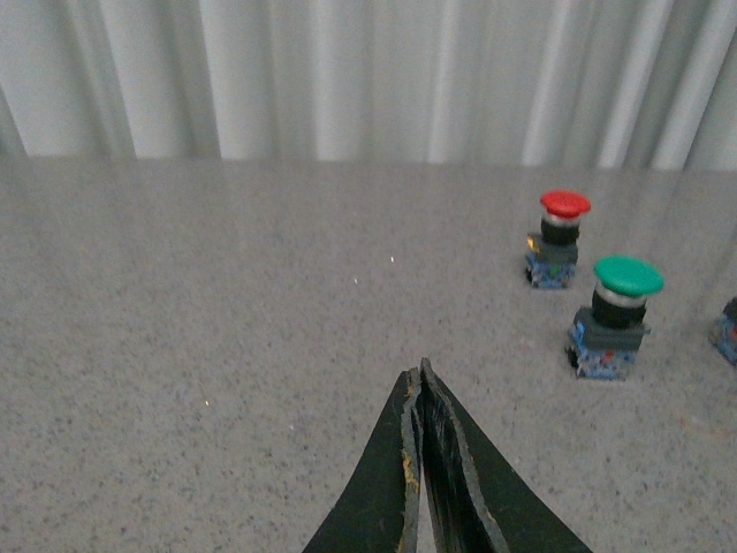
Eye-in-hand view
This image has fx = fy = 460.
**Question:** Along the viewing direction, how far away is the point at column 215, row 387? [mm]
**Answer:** 287mm

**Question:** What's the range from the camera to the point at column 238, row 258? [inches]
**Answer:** 16.8in

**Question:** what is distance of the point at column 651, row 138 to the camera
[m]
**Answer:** 0.665m

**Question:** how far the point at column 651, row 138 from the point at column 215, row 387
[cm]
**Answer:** 69.1cm

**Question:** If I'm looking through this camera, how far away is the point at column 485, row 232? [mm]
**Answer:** 483mm

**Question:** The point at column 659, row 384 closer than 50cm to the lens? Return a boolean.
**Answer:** True

